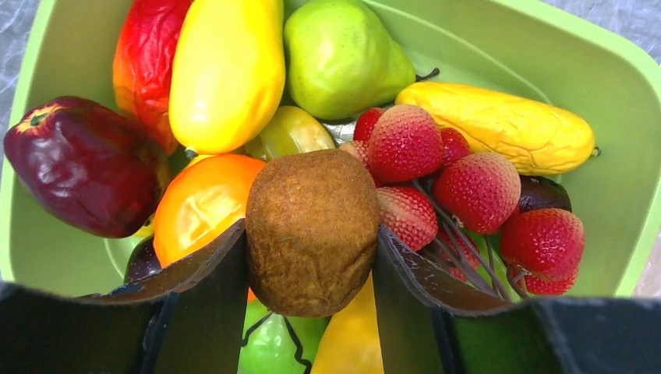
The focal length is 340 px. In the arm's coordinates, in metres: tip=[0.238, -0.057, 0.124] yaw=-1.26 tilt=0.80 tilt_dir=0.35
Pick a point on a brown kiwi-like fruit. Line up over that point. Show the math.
Brown kiwi-like fruit: pixel (312, 229)
Going straight down, the gripper lands at: (315, 228)
Gap right in the picture ~ 0.001 m
Gap up in the picture ~ 0.006 m
Picture right, in the arm's axes = (cos(yaw), sin(yaw)) = (cos(-1.26), sin(-1.26)) = (0.306, -0.952)
Picture up, in the arm's axes = (-sin(yaw), cos(yaw)) = (0.952, 0.306)
Move = gap right * picture right + gap up * picture up = 0.001 * (0.306, -0.952) + 0.006 * (0.952, 0.306) = (0.006, 0.001) m
New position = tip + move = (0.238, -0.057) + (0.006, 0.001) = (0.244, -0.056) m
Distance to move = sqrt(0.006**2 + 0.001**2) = 0.006 m
Lined up already (within 0.02 m)? 0.006 < 0.02, so yes
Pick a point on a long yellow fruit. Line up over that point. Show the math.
Long yellow fruit: pixel (499, 125)
Going straight down, the gripper lands at: (315, 228)
Gap right in the picture ~ 0.103 m
Gap up in the picture ~ 0.052 m
Picture right, in the arm's axes = (cos(yaw), sin(yaw)) = (cos(-1.26), sin(-1.26)) = (0.306, -0.952)
Picture up, in the arm's axes = (-sin(yaw), cos(yaw)) = (0.952, 0.306)
Move = gap right * picture right + gap up * picture up = 0.103 * (0.306, -0.952) + 0.052 * (0.952, 0.306) = (0.081, -0.082) m
New position = tip + move = (0.238, -0.057) + (0.081, -0.082) = (0.319, -0.139) m
Distance to move = sqrt(0.081**2 + (-0.082)**2) = 0.115 m
Lined up already (within 0.02 m)? 0.115 >= 0.02, so no
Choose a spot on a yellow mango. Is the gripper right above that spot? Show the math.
Yellow mango: pixel (227, 70)
Going straight down, the gripper lands at: (315, 228)
Gap right in the picture ~ -0.049 m
Gap up in the picture ~ 0.076 m
Picture right, in the arm's axes = (cos(yaw), sin(yaw)) = (cos(-1.26), sin(-1.26)) = (0.306, -0.952)
Picture up, in the arm's axes = (-sin(yaw), cos(yaw)) = (0.952, 0.306)
Move = gap right * picture right + gap up * picture up = -0.049 * (0.306, -0.952) + 0.076 * (0.952, 0.306) = (0.057, 0.070) m
New position = tip + move = (0.238, -0.057) + (0.057, 0.070) = (0.295, 0.013) m
Distance to move = sqrt(0.057**2 + 0.070**2) = 0.090 m
Lined up (within 0.02 m)? 0.090 >= 0.02, so no
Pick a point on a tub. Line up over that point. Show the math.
Tub: pixel (624, 78)
Going straight down, the gripper lands at: (315, 228)
Gap right in the picture ~ 0.156 m
Gap up in the picture ~ 0.075 m
Picture right, in the arm's axes = (cos(yaw), sin(yaw)) = (cos(-1.26), sin(-1.26)) = (0.306, -0.952)
Picture up, in the arm's axes = (-sin(yaw), cos(yaw)) = (0.952, 0.306)
Move = gap right * picture right + gap up * picture up = 0.156 * (0.306, -0.952) + 0.075 * (0.952, 0.306) = (0.119, -0.126) m
New position = tip + move = (0.238, -0.057) + (0.119, -0.126) = (0.357, -0.183) m
Distance to move = sqrt(0.119**2 + (-0.126)**2) = 0.173 m
Lined up already (within 0.02 m)? 0.173 >= 0.02, so no
